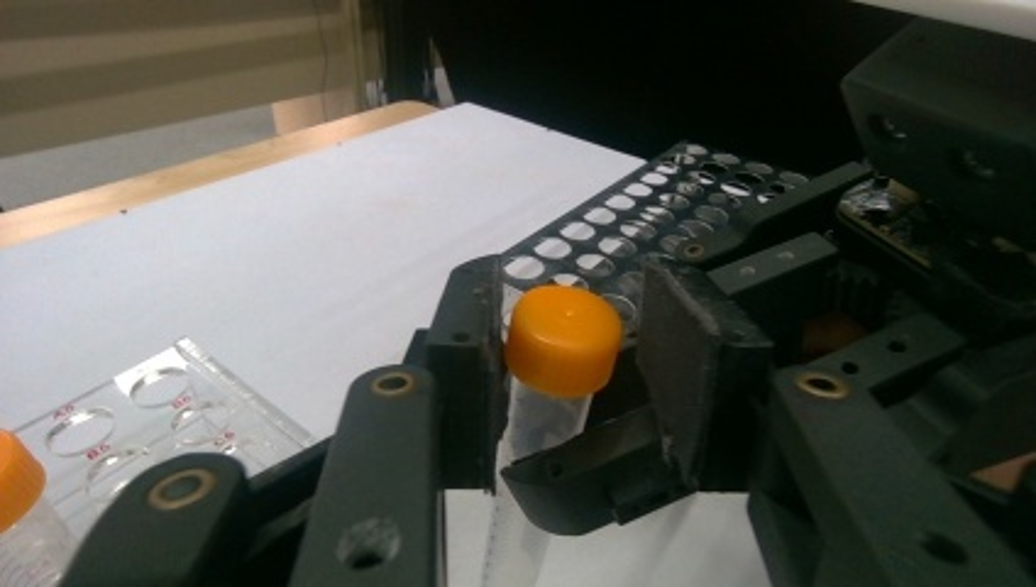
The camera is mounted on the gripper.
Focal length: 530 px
<question>width of the orange cap at pixel (565, 324)? Roughly is fine. Tell me briefly.</question>
<answer>Roughly 2 cm.</answer>
<question>Camera-to-orange cap at pixel (565, 324) range? Roughly is fine. Tell me briefly.</question>
<answer>Approximately 10 cm.</answer>
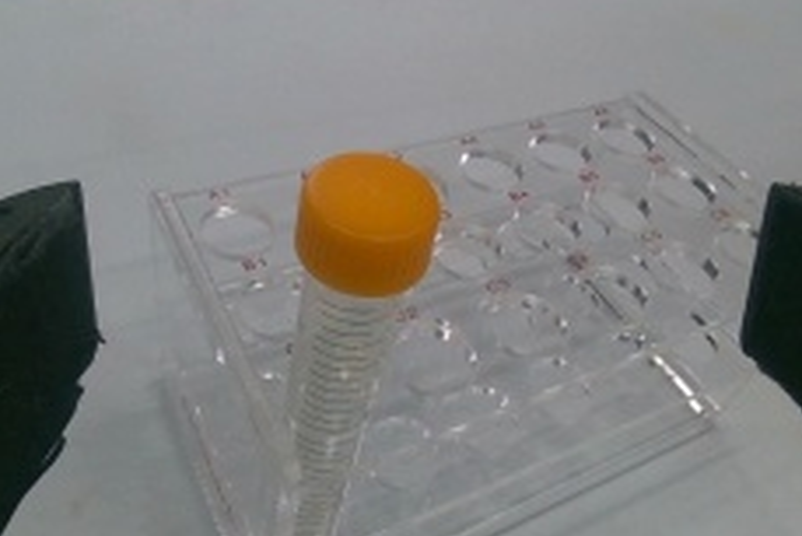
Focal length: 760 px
<question>Camera-to-orange cap range? Roughly is fine. Tell me briefly.</question>
<answer>Approximately 11 cm.</answer>
